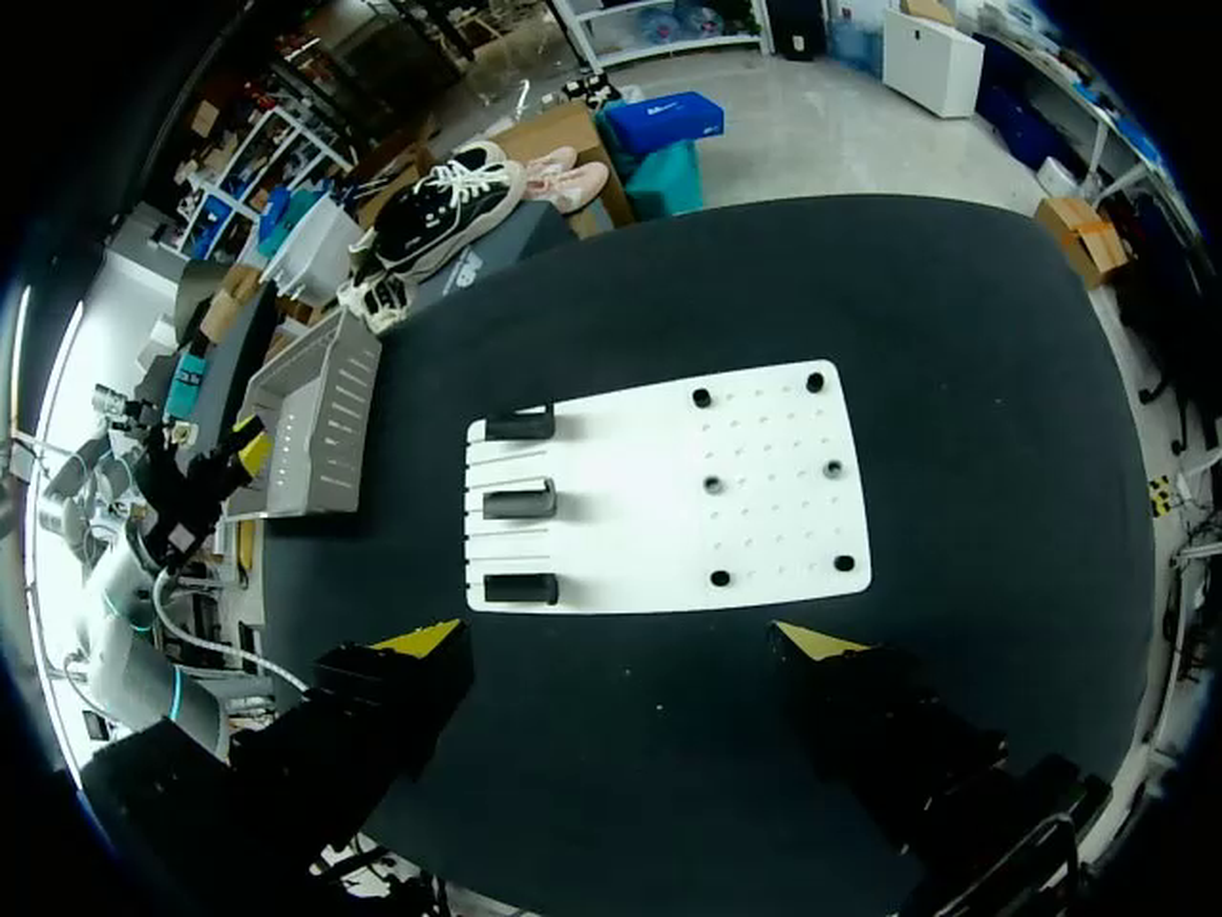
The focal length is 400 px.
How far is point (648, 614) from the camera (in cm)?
26.4
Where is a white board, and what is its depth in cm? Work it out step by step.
Location: (638, 535)
Endpoints: (647, 385), (673, 609)
Apparent span = sqrt((673 - 647)**2 + (609 - 385)**2) = 226 px
Physical span ~ 15.8 cm
Depth = focal length * physical span / apparent span = 400 * 15.8 / 226 = 28.0 cm
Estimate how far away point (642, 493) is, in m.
0.28
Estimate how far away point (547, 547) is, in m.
0.29
